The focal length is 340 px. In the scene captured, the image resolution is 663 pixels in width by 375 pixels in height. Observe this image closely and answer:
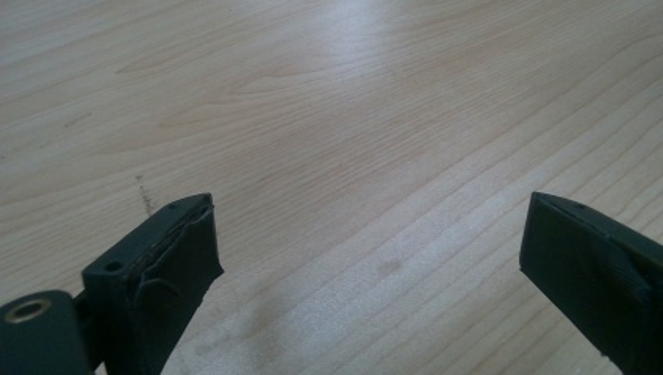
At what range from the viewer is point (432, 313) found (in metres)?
0.120

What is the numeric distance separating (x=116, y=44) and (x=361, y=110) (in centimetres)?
15.9

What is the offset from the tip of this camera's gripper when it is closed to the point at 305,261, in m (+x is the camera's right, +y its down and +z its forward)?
(-0.020, 0.022, 0.019)

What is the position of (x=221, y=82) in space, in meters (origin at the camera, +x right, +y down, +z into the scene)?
(-0.060, -0.058, 0.185)

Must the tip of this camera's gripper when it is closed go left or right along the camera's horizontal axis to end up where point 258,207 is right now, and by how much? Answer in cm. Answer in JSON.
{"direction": "left", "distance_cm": 4.1}

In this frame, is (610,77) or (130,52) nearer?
(610,77)

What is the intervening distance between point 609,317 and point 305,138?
0.418ft

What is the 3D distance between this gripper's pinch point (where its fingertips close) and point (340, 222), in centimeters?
2.9

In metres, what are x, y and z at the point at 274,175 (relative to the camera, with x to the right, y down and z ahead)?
(-0.025, -0.005, 0.153)

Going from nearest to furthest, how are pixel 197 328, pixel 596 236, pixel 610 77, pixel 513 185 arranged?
1. pixel 596 236
2. pixel 197 328
3. pixel 513 185
4. pixel 610 77

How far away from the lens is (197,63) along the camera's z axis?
194mm

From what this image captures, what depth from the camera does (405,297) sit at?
12.3cm

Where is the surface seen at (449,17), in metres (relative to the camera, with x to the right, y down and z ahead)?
(0.074, -0.104, 0.207)

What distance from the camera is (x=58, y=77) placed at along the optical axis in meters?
0.192

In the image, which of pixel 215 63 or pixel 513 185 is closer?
pixel 513 185

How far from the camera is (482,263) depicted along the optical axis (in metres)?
0.129

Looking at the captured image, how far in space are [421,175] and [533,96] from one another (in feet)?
0.260

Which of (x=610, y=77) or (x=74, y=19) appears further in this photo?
(x=74, y=19)

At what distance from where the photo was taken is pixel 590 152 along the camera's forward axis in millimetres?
153

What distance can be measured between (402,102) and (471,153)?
0.142 feet

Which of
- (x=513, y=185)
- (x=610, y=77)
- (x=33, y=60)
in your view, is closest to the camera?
(x=513, y=185)

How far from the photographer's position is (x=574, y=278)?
0.075 m

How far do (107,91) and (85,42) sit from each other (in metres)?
0.052

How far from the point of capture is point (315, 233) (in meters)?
0.137

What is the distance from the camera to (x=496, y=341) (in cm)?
11.5

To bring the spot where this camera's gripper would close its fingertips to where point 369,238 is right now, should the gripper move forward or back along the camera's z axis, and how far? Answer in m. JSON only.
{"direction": "forward", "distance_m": 0.023}

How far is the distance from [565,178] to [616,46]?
10.4cm
